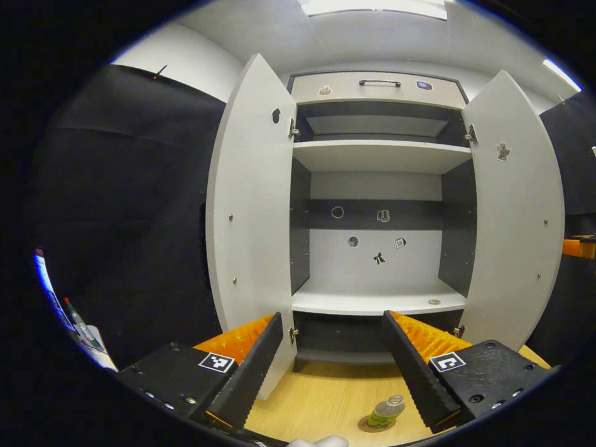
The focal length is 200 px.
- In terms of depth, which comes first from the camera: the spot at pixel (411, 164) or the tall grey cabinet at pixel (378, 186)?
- Looks like the spot at pixel (411, 164).
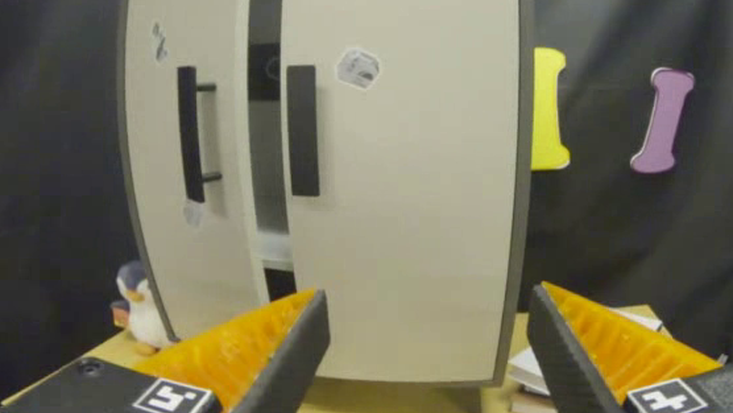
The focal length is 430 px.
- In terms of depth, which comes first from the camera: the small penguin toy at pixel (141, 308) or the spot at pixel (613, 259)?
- Looks like the small penguin toy at pixel (141, 308).
